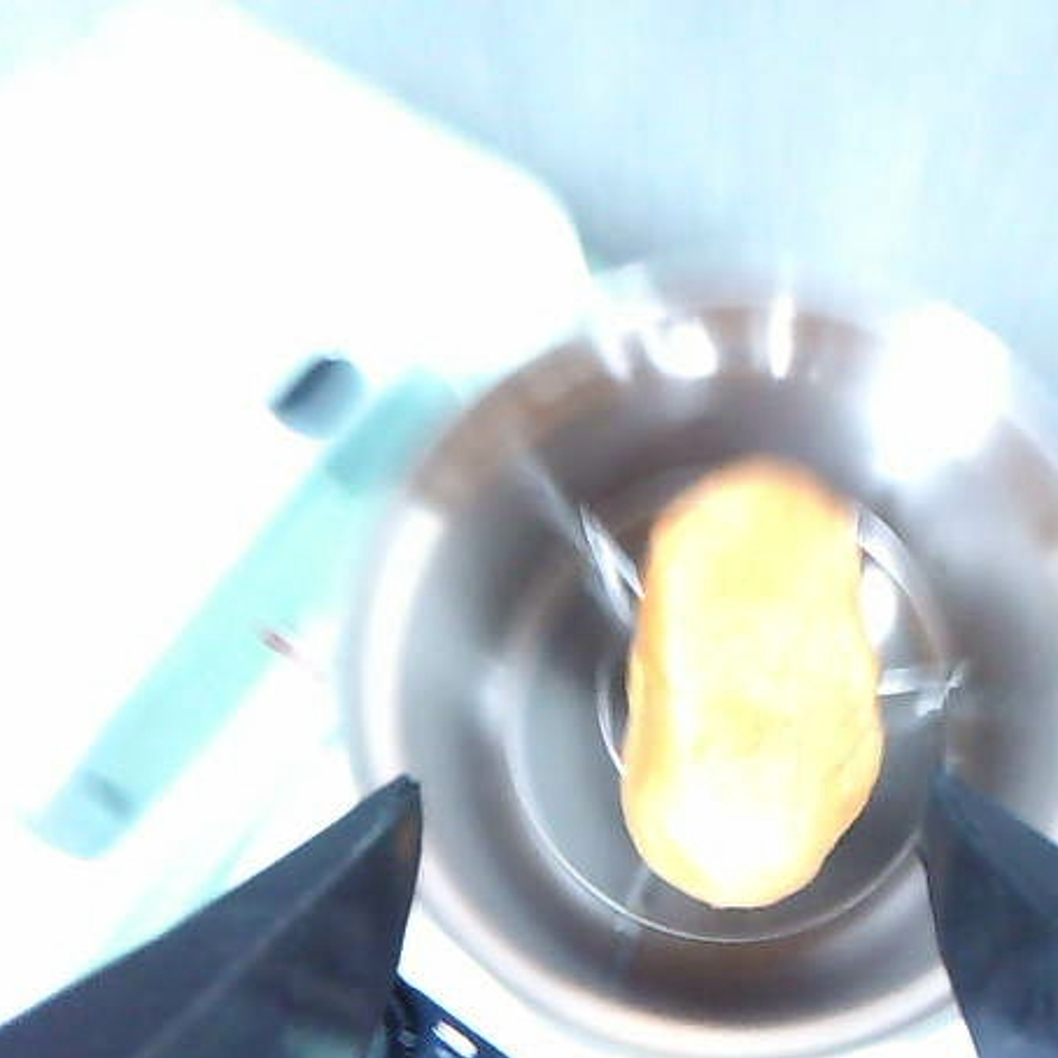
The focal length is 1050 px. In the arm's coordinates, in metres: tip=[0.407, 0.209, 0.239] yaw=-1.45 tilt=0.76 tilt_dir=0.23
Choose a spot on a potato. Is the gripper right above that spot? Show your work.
Potato: at (753, 721)
Spot straight below the gripper: (709, 869)
Gap right in the picture ~ 0.008 m
Gap up in the picture ~ 0.026 m
Picture right, in the arm's axes = (cos(yaw), sin(yaw)) = (cos(-1.45), sin(-1.45)) = (0.121, -0.993)
Picture up, in the arm's axes = (-sin(yaw), cos(yaw)) = (0.993, 0.121)
Move = gap right * picture right + gap up * picture up = 0.008 * (0.121, -0.993) + 0.026 * (0.993, 0.121) = (0.027, -0.005) m
Goal = tip + move = (0.407, 0.209) + (0.027, -0.005) = (0.434, 0.204) m
Distance to move = sqrt(0.027**2 + (-0.005)**2) = 0.027 m
Lined up (within 0.02 m)? 0.027 >= 0.02, so no
